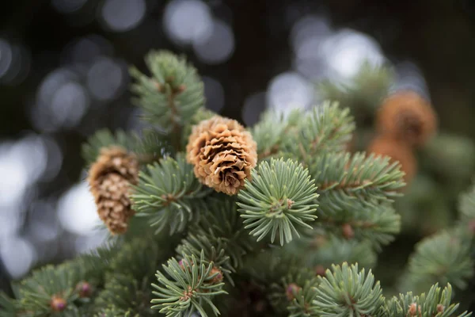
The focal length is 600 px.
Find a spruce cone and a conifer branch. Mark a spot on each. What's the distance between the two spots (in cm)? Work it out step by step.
Spruce cone: pixel (113, 187), depth ≈ 39.9 cm
Conifer branch: pixel (169, 93), depth ≈ 42.0 cm
Offset in the image plane ≈ 7.4 cm
Depth offset = 42.0 - 39.9 = 2.1 cm
Straight-line distance = sqrt(offset in the image plane^2 + depth offset^2) = sqrt(7.4^2 + 2.1^2) = 7.7 cm
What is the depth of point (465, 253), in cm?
46.0
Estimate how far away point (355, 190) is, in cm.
38.2
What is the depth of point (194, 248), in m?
0.375
